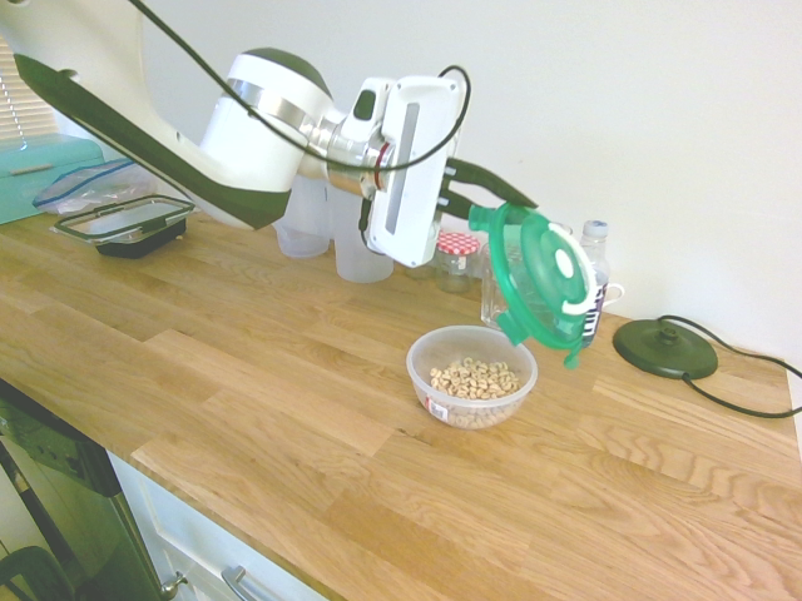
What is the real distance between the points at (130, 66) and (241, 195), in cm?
15.2
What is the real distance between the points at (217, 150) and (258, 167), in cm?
4.0
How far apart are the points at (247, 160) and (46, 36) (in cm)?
18.7
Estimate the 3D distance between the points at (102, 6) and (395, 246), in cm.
33.8
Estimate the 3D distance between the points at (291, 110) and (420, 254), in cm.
20.1
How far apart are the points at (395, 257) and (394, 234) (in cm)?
2.7
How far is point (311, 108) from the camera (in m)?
0.49
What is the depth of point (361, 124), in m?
0.51
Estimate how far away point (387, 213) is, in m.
0.56
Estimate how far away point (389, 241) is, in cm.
56.5
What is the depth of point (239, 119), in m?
0.46
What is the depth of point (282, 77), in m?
0.47
